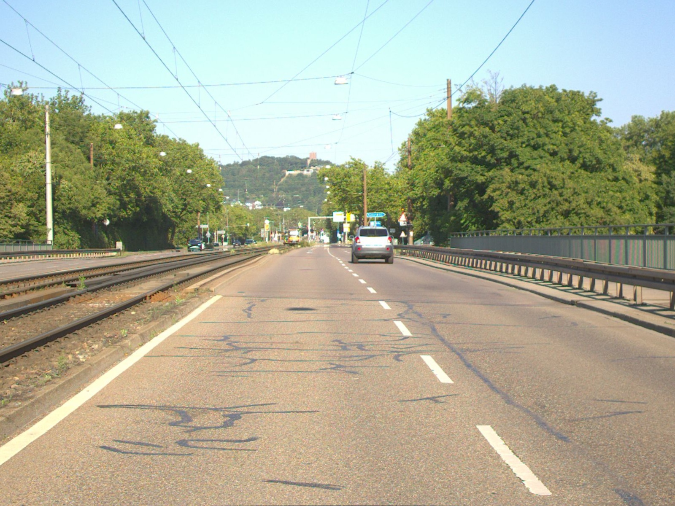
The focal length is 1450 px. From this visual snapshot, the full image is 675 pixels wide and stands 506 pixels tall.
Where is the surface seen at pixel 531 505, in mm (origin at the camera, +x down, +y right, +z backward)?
(1410, 1090, -8142)

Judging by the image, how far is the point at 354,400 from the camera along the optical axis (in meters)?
13.0

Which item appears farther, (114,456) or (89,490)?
(114,456)

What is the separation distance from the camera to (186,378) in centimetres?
1461

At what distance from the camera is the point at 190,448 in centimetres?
1017

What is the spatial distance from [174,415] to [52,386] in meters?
1.35

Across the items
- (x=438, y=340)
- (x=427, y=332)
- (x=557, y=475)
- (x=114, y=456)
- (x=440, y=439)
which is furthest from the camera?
(x=427, y=332)

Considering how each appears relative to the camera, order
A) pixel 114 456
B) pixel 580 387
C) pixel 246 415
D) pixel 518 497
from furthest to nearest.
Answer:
pixel 580 387, pixel 246 415, pixel 114 456, pixel 518 497

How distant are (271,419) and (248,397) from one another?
1.39 metres

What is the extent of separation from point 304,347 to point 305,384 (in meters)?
4.11

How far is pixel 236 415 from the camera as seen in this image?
11.9m

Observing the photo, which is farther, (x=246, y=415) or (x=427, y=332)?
(x=427, y=332)

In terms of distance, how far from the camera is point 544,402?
12.9 m

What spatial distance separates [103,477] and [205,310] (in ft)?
53.9

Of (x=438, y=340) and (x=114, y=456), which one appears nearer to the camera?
(x=114, y=456)

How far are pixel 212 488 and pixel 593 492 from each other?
223 centimetres

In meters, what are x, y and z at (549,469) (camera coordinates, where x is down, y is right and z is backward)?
(1.39, 1.37, -9.34)

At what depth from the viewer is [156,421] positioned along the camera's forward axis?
11433mm

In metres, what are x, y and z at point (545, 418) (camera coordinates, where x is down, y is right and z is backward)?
(1.35, 1.70, -11.82)

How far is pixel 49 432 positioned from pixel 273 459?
6.51 ft

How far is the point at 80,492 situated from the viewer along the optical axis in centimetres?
838

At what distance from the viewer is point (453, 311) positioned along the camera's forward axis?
25.0 m

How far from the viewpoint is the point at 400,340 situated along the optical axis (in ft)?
62.5
